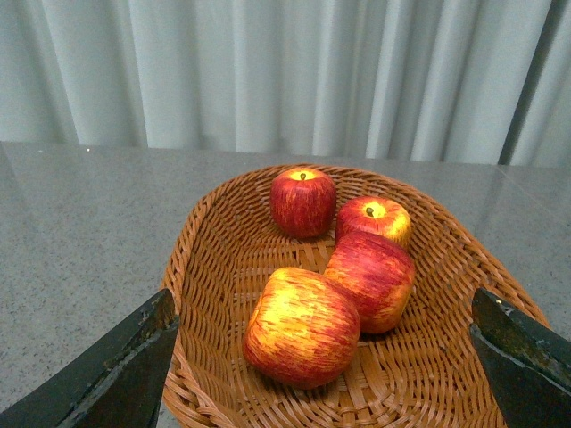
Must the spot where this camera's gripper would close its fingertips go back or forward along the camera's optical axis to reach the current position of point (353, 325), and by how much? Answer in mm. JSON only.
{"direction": "forward", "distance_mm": 104}

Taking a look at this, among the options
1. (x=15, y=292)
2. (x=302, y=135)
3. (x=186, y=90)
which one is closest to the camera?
(x=15, y=292)

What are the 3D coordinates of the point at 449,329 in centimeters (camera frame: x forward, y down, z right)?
(26.5, 8.2, 12.3)

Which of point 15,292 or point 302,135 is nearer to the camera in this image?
point 15,292

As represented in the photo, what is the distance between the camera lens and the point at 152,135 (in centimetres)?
64.9

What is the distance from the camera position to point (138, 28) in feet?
1.815

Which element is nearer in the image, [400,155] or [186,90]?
[186,90]

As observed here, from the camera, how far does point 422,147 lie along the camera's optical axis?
642 mm

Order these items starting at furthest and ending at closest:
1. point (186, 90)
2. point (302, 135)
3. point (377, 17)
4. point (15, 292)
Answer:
point (302, 135) → point (186, 90) → point (377, 17) → point (15, 292)

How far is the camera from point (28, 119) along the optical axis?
65.0cm

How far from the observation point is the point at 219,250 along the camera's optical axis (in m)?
0.326

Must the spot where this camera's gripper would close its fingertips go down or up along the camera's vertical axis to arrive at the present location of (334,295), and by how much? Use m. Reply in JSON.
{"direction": "down", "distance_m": 0.023}

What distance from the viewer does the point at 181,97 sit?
622 mm

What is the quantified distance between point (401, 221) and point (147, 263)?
248 mm

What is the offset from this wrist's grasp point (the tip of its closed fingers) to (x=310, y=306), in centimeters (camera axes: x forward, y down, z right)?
(9.7, 2.7, 0.5)

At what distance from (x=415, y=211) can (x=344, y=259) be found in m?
0.145

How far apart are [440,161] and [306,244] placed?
0.427m

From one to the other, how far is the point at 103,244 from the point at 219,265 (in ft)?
0.511

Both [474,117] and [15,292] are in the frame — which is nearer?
[15,292]

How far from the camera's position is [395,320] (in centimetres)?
24.7

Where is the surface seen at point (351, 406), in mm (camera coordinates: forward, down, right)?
(218, 115, 41)

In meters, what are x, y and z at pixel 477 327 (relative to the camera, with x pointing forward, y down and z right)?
(0.092, 0.028, 0.050)

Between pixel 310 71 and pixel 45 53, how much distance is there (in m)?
0.462

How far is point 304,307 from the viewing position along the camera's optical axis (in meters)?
0.198

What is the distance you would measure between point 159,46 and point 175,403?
1.859ft

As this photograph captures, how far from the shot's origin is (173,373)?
0.578ft

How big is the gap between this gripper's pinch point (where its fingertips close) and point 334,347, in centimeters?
10.8
